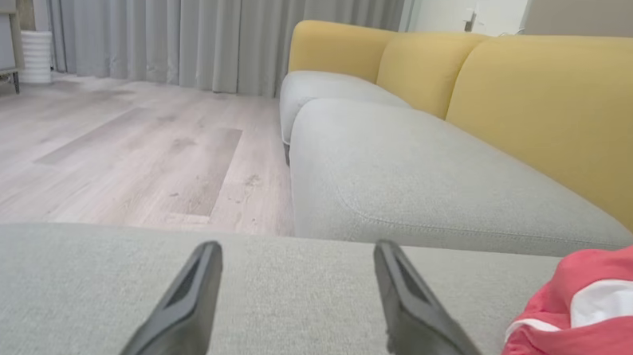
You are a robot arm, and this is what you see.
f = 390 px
Operator: Which object lies further away from the lens, the yellow backrest @ (623, 125) or the surface at (425, 229)? Answer in a sentence.
Robot: Comparing how far the yellow backrest @ (623, 125) and the surface at (425, 229) are from the camera, the farther is the yellow backrest @ (623, 125).
Operator: Can you tell how much farther the camera is from the surface at (105, 187) than from the surface at (569, 290)? Answer in a sentence.
Robot: From the viewpoint, the surface at (105, 187) is farther than the surface at (569, 290) by approximately 107.5 centimetres.
Operator: how far is it the yellow backrest @ (623, 125) to the surface at (425, 229)
Answer in a sentence.
Robot: The yellow backrest @ (623, 125) and the surface at (425, 229) sit about 54.8 centimetres from each other.
Operator: Estimate the distance from the camera to the surface at (246, 217). Answer in a sentence.
Robot: From the lens, the surface at (246, 217) is about 126.7 centimetres away.
